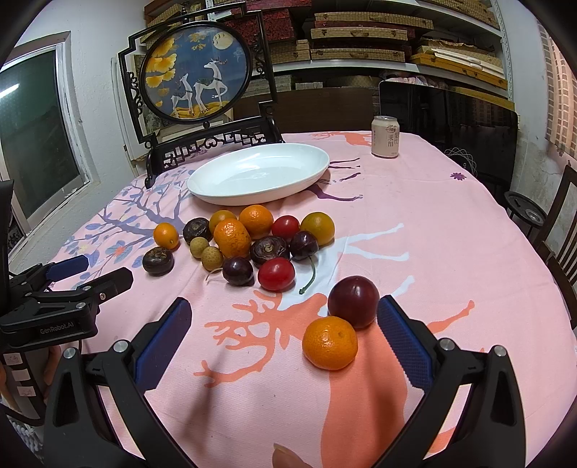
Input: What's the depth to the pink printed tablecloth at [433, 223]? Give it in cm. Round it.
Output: 24 centimeters
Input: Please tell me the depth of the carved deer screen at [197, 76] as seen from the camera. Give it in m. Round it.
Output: 0.44 meters
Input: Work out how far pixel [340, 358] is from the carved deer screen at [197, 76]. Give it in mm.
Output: 644 millimeters
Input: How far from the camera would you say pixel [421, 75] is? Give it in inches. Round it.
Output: 34 inches
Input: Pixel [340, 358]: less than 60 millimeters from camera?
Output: no
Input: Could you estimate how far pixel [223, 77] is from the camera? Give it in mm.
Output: 461 millimeters
